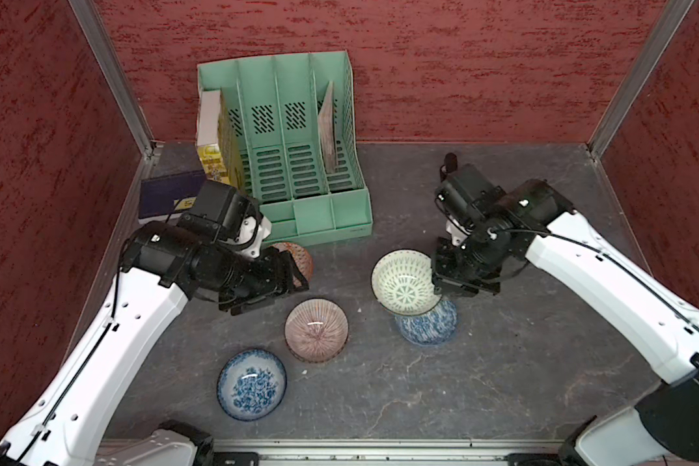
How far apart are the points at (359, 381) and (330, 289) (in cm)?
19.3
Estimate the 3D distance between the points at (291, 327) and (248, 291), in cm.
26.5
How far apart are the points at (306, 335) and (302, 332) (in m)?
0.009
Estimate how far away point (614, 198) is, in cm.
119.8
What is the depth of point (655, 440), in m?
0.485
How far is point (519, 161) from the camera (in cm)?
120.9
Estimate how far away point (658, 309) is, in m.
0.452
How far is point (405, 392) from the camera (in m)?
0.847
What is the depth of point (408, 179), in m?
1.163
